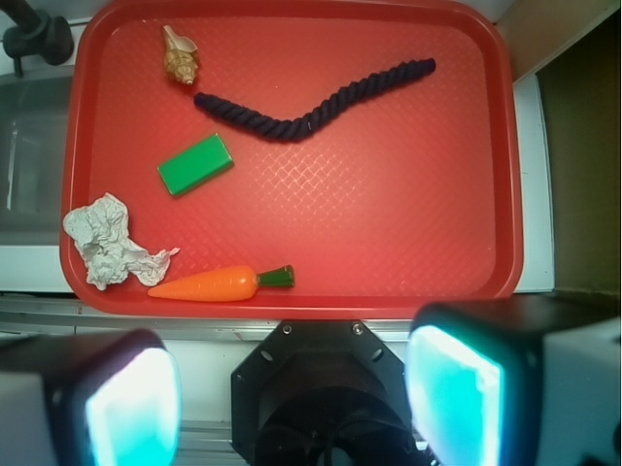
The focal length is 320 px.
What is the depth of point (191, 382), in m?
0.280
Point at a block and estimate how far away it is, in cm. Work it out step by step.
Position in the image: (195, 163)
Endpoints: (164, 183), (225, 148)
Size in pixels = √((225 − 164)² + (183 − 148)²) = 70 px
Actual size ≈ 6.2 cm
Depth = focal length × actual size ÷ size in pixels = 320 × 6.2 ÷ 70 = 28.3 cm
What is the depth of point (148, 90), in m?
0.294
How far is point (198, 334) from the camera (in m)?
0.283
